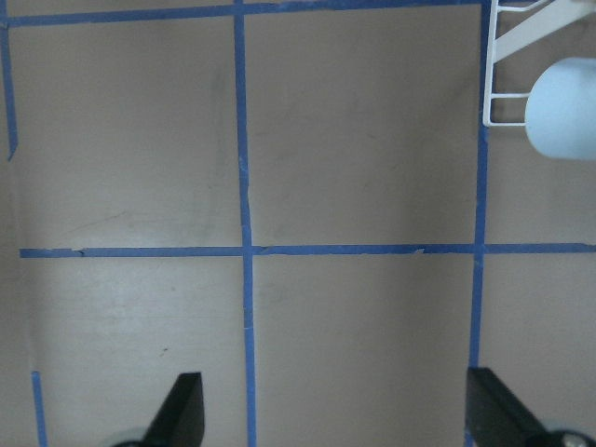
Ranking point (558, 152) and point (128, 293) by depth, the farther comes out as point (128, 293).
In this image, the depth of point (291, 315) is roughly 46.1 centimetres.
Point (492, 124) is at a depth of 41.3 centimetres.
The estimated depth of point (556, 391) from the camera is 45.4 centimetres.
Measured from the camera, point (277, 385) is 47.3 centimetres away.
